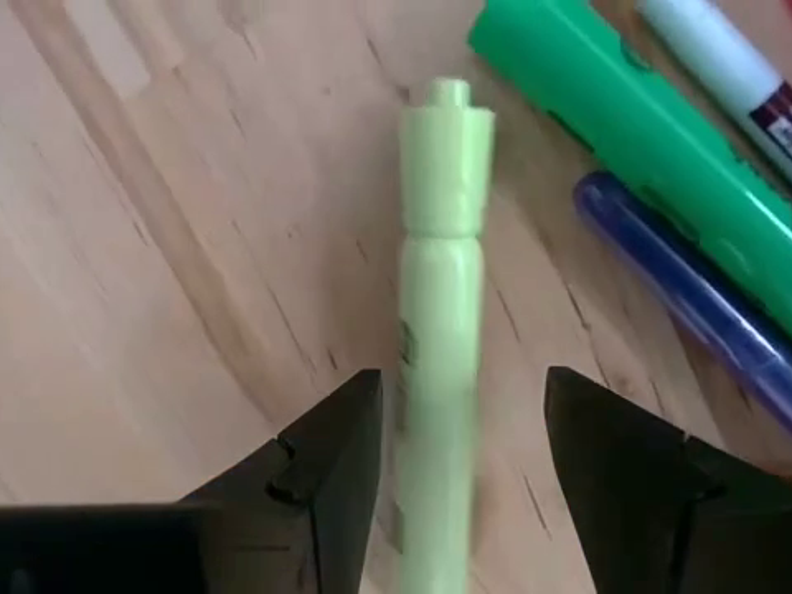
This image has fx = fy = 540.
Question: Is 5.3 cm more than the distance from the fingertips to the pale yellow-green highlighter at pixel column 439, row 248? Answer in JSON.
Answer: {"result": true}

